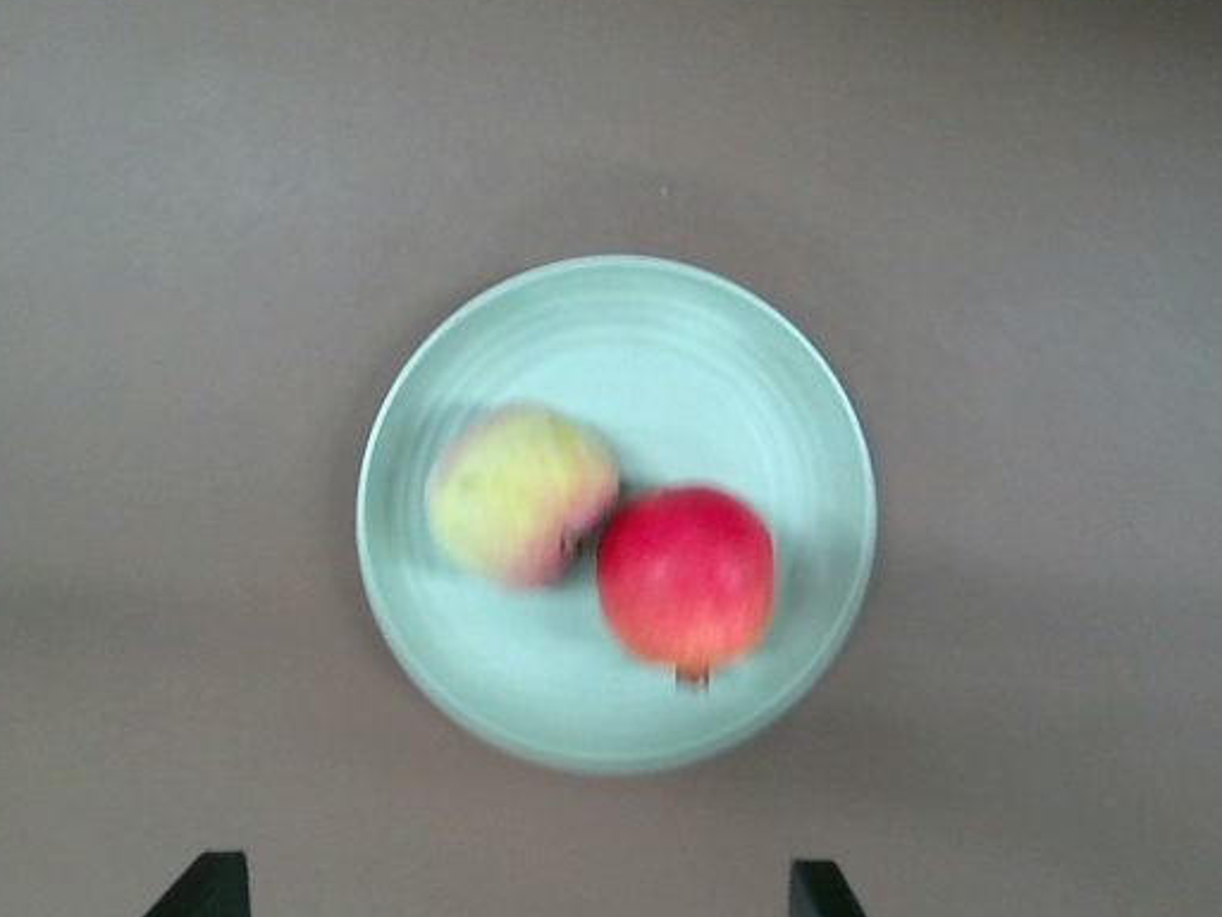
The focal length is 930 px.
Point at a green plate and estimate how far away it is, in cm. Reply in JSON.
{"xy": [702, 385], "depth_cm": 41.2}
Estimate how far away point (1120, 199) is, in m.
0.407
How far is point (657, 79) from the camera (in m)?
0.394
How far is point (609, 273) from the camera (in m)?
0.393
